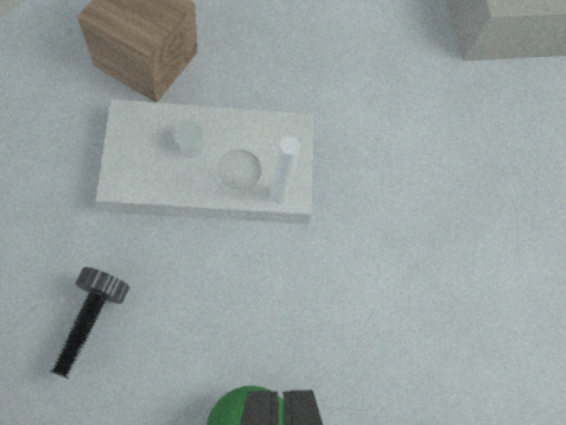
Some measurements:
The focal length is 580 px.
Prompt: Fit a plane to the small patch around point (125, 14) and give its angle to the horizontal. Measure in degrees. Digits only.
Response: 0

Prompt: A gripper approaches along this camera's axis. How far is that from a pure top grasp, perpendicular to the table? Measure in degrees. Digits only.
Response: 23

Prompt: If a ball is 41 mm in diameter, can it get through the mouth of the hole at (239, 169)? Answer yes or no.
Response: No.

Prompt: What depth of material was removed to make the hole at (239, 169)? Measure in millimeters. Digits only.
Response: 5

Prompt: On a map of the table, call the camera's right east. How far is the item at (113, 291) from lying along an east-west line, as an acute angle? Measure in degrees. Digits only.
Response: 70

